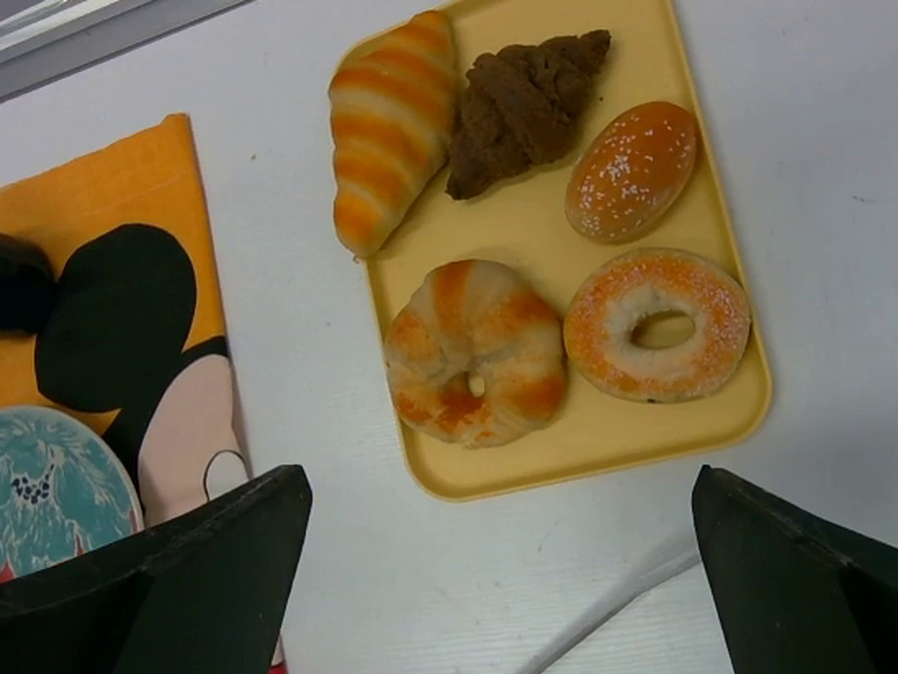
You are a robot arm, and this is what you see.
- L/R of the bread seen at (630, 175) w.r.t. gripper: right
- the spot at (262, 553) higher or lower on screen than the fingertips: lower
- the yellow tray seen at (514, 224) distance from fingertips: 27.5 centimeters
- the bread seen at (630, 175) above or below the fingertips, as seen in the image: above
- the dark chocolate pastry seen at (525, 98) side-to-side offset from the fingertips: 1.4 centimeters to the right
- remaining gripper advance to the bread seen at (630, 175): 22.2 centimeters
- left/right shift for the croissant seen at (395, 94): 6.1 centimeters to the left
